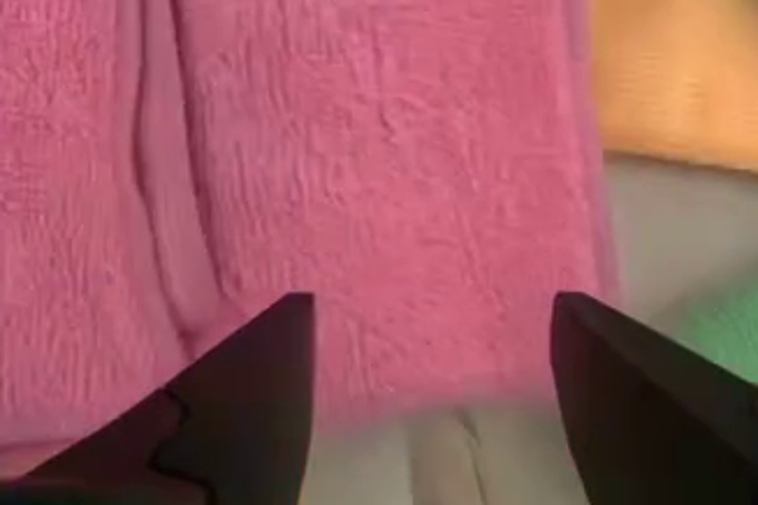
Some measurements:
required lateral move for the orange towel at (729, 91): right
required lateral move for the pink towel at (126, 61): left
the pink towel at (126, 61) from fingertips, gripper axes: 5.7 cm left; 2.9 cm up; 4.5 cm forward
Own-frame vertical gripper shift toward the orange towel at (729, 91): up
